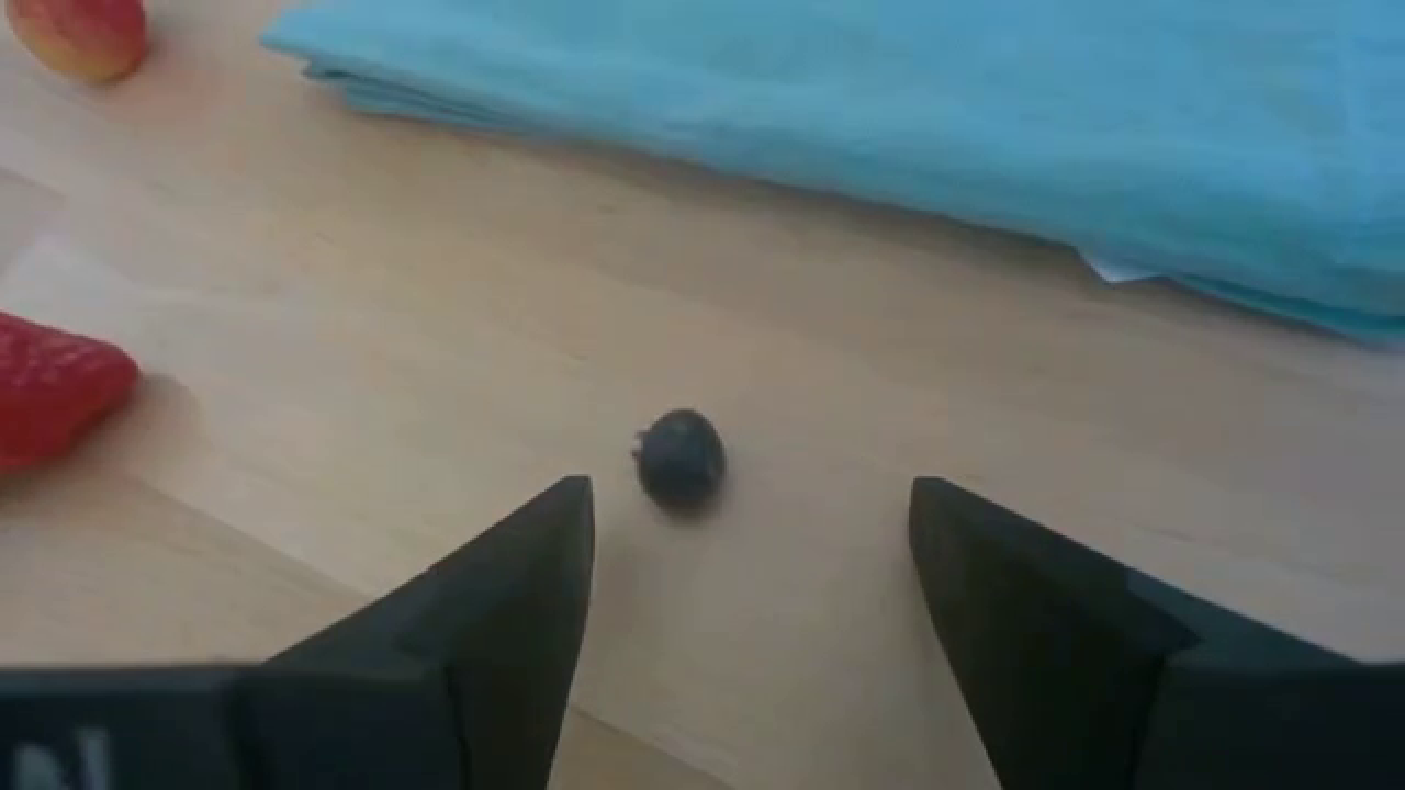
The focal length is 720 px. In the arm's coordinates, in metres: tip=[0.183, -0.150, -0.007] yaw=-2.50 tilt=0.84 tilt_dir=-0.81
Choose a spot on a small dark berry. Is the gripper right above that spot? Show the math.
Small dark berry: at (683, 457)
Spot straight below the gripper: (773, 534)
Error right in the picture ≈ -0.013 m
Error up in the picture ≈ 0.011 m
Picture right, in the arm's axes = (cos(yaw), sin(yaw)) = (cos(-2.50), sin(-2.50)) = (-0.801, -0.598)
Picture up, in the arm's axes = (-sin(yaw), cos(yaw)) = (0.598, -0.801)
Move = error right × picture right + error up × picture up = -0.013 × (-0.801, -0.598) + 0.011 × (0.598, -0.801) = (0.017, -0.001) m
Goal = tip + move = (0.183, -0.150) + (0.017, -0.001) = (0.200, -0.151) m
Length of the move = √(0.017² + (-0.001)²) = 0.017 m
Lined up (within 0.02 m)? 0.017 < 0.02, so yes
